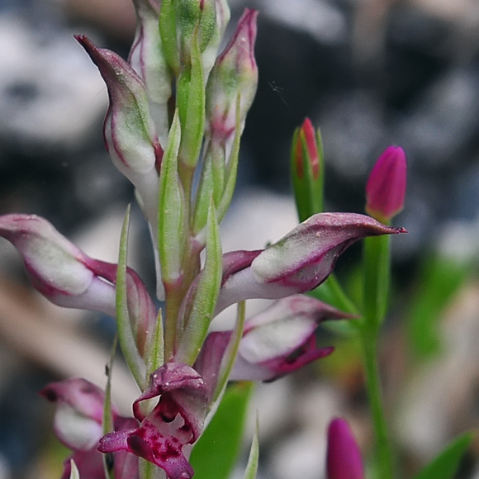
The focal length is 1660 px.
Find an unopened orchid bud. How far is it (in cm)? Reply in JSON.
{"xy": [129, 125], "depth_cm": 14.6}
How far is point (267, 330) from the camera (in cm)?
15.2
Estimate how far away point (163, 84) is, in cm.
14.9
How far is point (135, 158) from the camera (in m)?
0.146
